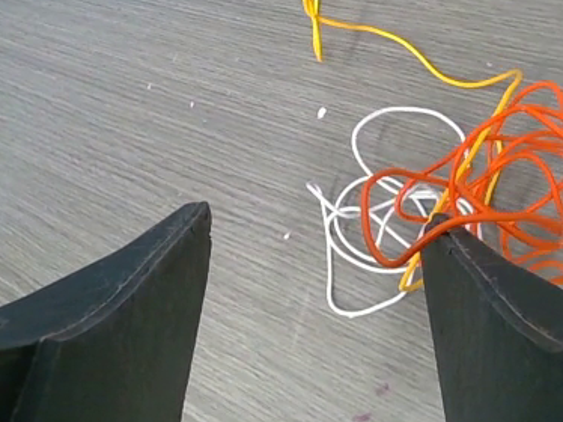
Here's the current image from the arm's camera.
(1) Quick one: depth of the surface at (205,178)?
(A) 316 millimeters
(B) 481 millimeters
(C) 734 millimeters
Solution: (A) 316 millimeters
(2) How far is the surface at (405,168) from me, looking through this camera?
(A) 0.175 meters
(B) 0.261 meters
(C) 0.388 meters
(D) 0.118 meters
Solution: (B) 0.261 meters
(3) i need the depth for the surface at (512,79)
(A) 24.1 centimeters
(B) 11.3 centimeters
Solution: (A) 24.1 centimeters
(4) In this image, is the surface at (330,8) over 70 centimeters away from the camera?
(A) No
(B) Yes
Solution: (A) No
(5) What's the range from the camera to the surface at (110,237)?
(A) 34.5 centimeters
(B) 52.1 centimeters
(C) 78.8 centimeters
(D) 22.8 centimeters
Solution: (A) 34.5 centimeters
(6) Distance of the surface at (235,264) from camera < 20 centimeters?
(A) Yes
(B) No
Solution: (B) No
